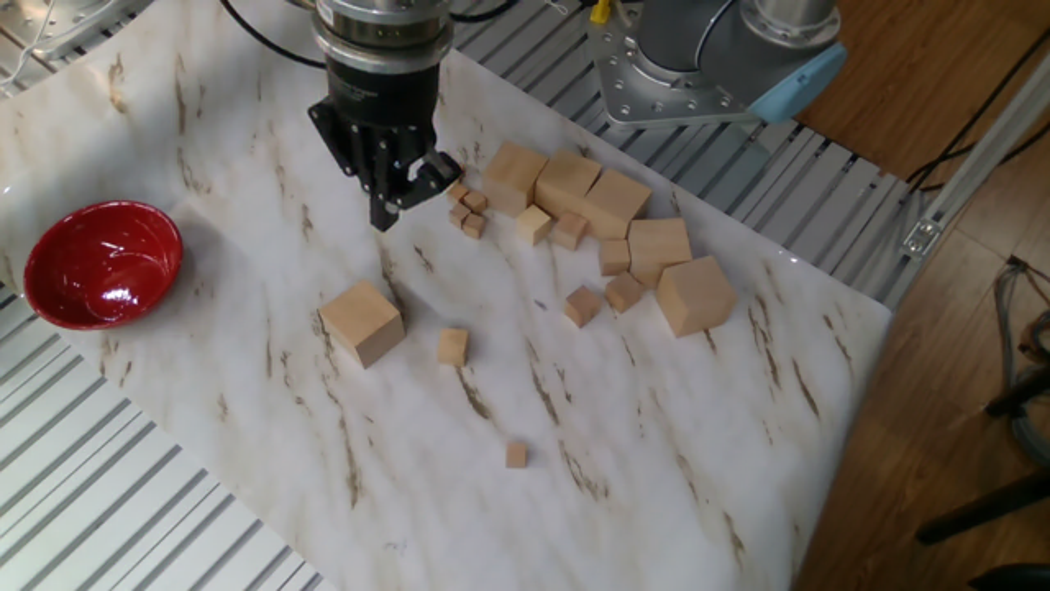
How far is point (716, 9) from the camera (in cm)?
89.3
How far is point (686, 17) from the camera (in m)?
0.914
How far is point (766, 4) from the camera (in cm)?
81.5
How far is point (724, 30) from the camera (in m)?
0.888
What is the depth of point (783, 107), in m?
0.872
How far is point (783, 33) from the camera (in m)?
0.823
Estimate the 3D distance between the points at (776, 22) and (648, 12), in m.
0.190
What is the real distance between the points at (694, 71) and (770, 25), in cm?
17.1
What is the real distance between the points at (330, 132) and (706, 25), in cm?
52.7
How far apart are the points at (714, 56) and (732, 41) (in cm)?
3.0
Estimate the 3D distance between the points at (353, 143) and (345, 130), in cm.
3.0
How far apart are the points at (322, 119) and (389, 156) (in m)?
0.072
